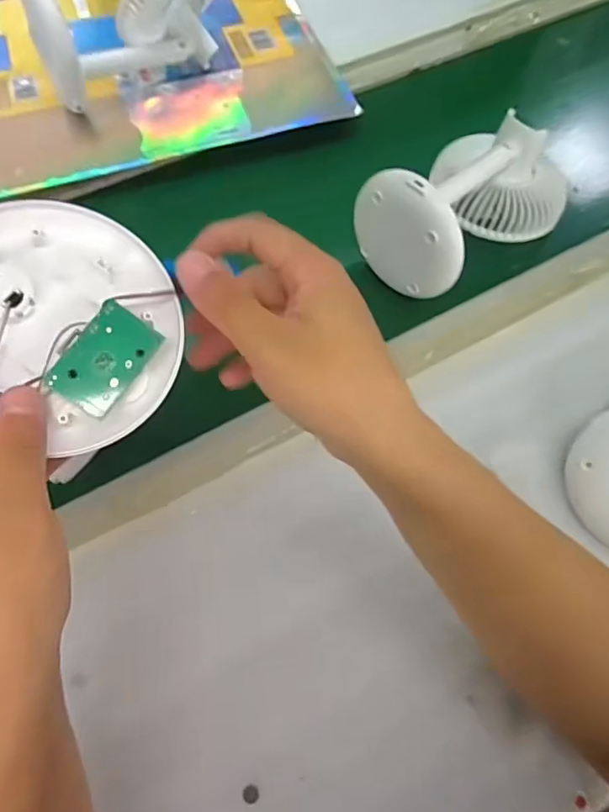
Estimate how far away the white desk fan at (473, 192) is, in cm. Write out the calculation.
Endpoints: (362, 256), (555, 164)
Real span: about 18.9 cm
Apparent span = sqrt((555 - 362)^2 + (256 - 164)^2) = 214 px
Focal length: about 520 px
Depth = focal length * real span / apparent span = 520 * 18.9 / 214 = 45.9 cm
